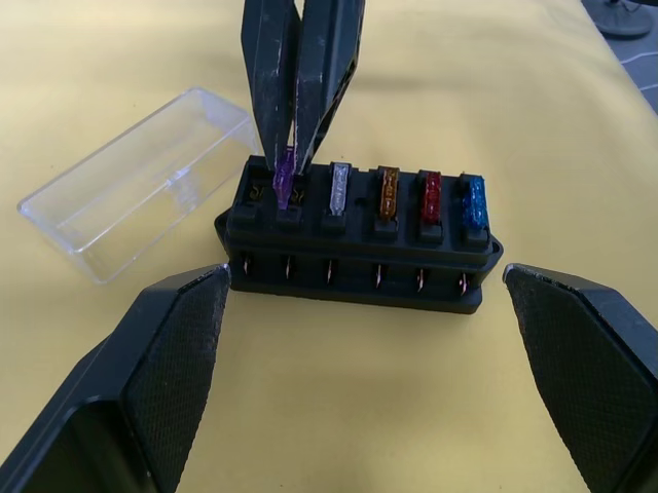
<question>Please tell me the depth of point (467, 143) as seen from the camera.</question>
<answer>0.20 m</answer>
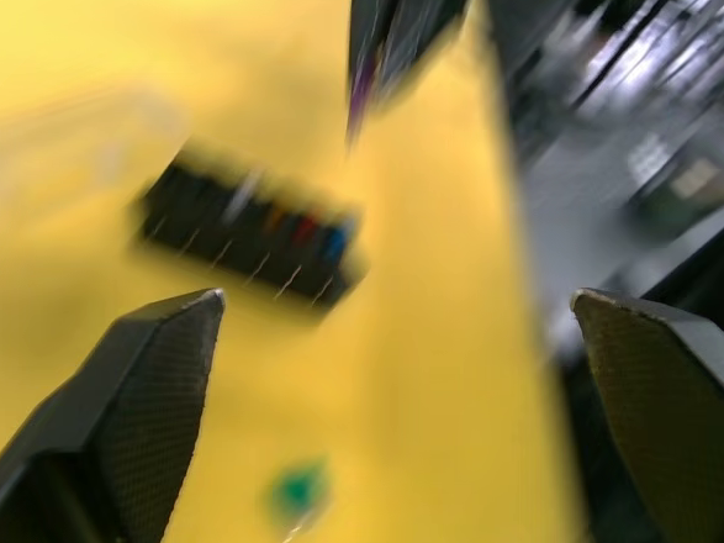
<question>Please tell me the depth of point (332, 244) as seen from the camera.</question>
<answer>0.21 m</answer>
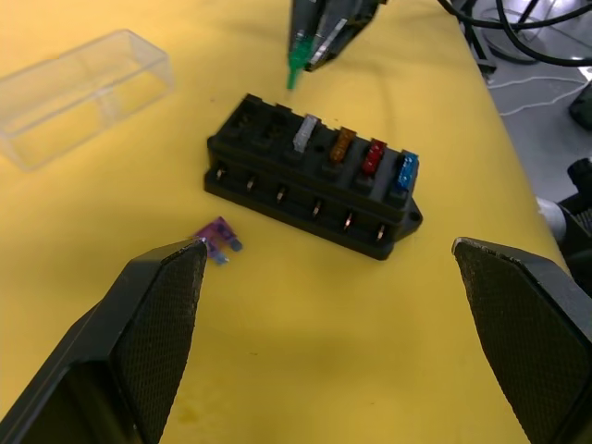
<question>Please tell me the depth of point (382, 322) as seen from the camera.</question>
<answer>0.15 m</answer>
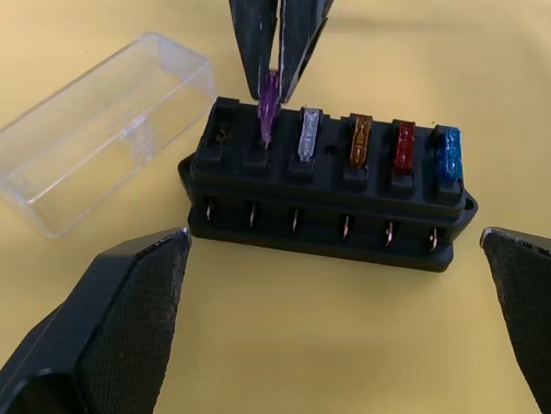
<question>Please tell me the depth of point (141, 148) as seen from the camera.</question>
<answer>0.18 m</answer>
